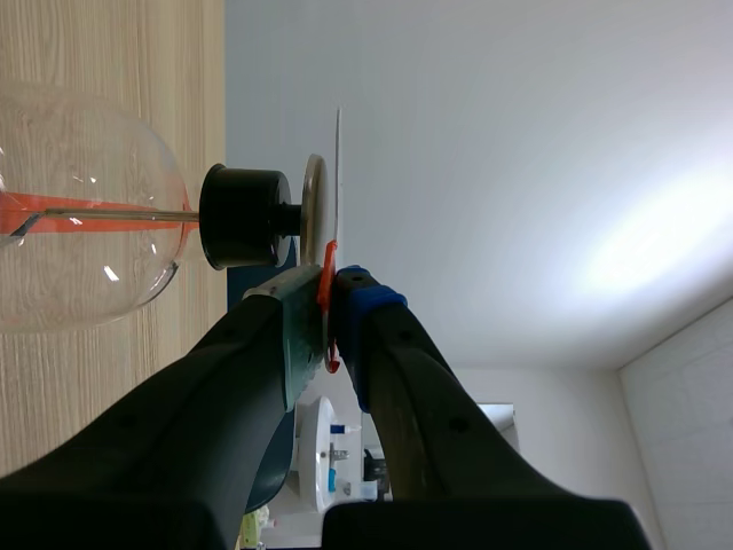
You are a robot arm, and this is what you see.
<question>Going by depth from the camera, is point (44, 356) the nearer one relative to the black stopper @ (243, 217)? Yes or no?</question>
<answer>No.</answer>
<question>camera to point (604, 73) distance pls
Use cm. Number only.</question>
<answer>109.7</answer>
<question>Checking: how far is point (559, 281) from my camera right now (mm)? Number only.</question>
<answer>1943</answer>
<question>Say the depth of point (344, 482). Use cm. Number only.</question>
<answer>259.4</answer>
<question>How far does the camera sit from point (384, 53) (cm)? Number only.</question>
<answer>104.1</answer>
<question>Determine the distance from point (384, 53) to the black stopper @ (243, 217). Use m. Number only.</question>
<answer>1.016</answer>
